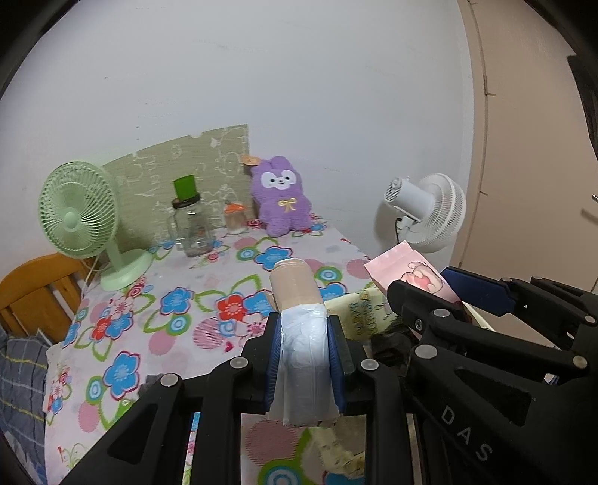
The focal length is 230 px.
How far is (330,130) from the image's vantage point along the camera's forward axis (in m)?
0.62

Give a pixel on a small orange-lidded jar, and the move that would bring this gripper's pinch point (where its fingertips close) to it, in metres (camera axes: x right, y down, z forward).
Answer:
(234, 218), offset (-0.174, -0.145, 0.447)

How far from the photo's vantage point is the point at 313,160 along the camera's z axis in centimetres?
65.8

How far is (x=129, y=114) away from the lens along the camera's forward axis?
0.38 m

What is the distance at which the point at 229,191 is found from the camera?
24.27 inches

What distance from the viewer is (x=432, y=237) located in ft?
2.11

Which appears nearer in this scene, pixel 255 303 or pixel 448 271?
pixel 448 271

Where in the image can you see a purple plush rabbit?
(282, 198)

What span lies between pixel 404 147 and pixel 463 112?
1.583ft

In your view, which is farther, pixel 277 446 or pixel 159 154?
pixel 159 154

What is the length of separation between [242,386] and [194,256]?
1.694ft

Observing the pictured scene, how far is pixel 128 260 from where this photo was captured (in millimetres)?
485

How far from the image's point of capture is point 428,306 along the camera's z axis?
94 millimetres

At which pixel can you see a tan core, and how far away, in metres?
(299, 299), 0.121 metres

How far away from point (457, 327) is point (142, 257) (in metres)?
0.64

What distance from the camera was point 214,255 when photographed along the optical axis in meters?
0.52

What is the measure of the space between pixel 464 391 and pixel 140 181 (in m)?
0.71

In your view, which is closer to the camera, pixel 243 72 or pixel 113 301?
pixel 113 301

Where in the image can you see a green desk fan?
(80, 220)

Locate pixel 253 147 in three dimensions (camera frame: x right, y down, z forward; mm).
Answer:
(-135, -316, 577)

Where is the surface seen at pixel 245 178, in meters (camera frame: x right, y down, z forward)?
(-0.160, -0.234, 0.615)
